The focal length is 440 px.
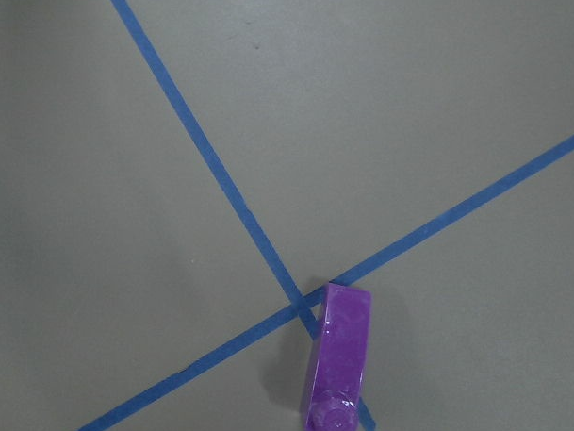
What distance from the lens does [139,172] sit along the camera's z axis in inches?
12.81

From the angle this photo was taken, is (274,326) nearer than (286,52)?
Yes

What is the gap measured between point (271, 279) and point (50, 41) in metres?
0.248

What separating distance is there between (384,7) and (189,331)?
0.949ft

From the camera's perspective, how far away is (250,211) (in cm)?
32.5

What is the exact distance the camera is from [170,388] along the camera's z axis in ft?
1.015

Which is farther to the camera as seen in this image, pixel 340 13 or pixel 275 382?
pixel 340 13

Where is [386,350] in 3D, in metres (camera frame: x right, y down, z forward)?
(0.072, 0.098, 0.318)

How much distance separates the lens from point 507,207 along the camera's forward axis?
0.333 meters

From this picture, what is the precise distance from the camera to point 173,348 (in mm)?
312

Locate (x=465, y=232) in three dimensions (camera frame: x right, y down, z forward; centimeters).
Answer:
(13.3, 1.3, 32.9)

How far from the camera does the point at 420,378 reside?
316 mm

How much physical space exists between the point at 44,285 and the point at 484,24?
38.9cm

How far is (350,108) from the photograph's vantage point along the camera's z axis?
13.26 inches

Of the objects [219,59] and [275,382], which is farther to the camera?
[219,59]

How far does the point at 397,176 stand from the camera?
0.332m

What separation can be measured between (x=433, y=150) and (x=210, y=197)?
0.172 meters

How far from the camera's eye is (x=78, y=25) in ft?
1.103

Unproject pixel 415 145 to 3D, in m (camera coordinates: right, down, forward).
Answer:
(0.098, -0.053, 0.335)

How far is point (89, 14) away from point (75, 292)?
21.2 cm

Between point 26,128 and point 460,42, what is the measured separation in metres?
0.338
